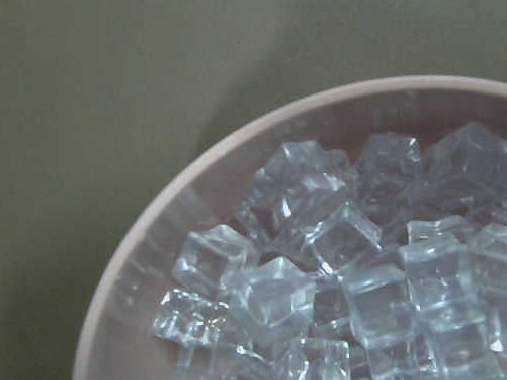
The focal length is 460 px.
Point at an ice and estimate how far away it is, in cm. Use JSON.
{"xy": [214, 254], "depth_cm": 16.9}
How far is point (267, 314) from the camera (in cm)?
16.9
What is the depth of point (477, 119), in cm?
14.8
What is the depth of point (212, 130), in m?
0.219
